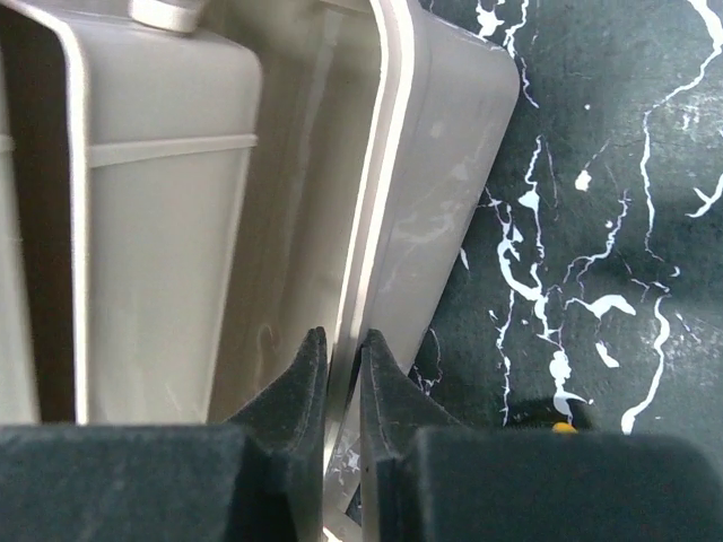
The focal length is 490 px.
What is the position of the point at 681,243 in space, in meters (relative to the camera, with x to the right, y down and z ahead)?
(0.109, -0.009, 0.167)

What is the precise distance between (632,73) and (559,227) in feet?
0.19

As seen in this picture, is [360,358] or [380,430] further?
[360,358]

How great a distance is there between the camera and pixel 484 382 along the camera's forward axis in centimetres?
23.0

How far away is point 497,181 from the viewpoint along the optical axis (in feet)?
0.67

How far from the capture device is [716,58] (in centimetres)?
15.0

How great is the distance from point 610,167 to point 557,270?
0.142 ft

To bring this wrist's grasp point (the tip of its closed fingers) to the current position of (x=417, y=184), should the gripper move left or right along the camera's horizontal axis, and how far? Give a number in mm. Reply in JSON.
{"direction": "right", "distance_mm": 21}

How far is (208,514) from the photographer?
0.03m

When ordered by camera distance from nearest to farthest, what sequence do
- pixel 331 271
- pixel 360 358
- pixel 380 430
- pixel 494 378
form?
1. pixel 380 430
2. pixel 360 358
3. pixel 494 378
4. pixel 331 271

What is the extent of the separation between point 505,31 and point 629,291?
4.26 inches

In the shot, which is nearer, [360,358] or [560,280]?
[360,358]

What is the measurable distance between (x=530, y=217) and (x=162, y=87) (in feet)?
0.46

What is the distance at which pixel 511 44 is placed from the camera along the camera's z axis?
0.19m

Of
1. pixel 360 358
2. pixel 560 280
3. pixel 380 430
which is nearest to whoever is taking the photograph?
pixel 380 430

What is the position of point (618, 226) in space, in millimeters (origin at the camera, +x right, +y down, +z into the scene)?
(93, -16, 178)

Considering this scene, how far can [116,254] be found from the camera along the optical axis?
0.14 m

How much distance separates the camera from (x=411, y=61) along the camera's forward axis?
0.353 feet

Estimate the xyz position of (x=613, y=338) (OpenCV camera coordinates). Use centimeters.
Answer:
(9.7, 2.6, 18.8)

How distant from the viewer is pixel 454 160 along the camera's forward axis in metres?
0.16

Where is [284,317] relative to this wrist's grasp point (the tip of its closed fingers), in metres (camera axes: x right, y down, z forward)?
(-0.038, 0.005, 0.120)

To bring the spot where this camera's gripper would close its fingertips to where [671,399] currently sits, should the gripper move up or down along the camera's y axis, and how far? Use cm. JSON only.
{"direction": "down", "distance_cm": 2.7}

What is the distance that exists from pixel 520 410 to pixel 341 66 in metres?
0.17

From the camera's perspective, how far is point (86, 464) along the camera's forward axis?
0.103 ft

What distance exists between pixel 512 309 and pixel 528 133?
73mm

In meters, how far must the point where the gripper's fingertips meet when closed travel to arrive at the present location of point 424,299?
0.05

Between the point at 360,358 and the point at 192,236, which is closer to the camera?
the point at 360,358
